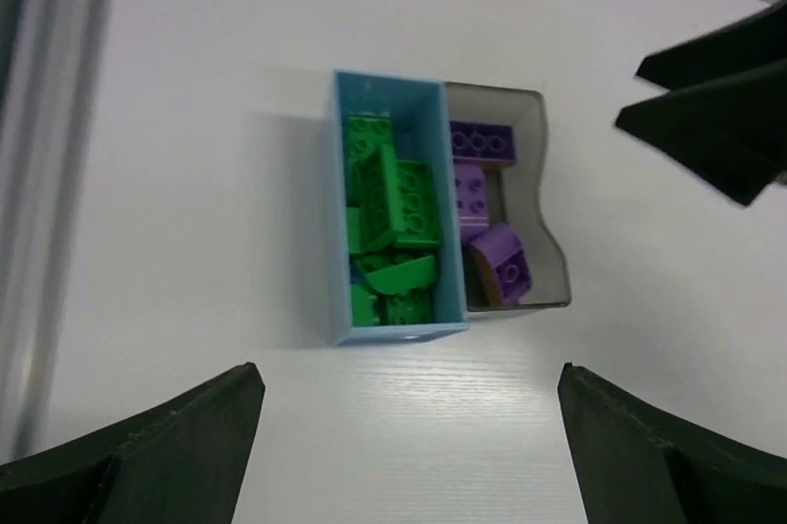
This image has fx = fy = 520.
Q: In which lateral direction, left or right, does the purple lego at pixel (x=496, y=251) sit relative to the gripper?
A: Right
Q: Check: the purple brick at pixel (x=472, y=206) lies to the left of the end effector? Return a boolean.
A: False
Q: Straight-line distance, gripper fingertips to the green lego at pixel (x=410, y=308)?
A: Approx. 21.1 cm
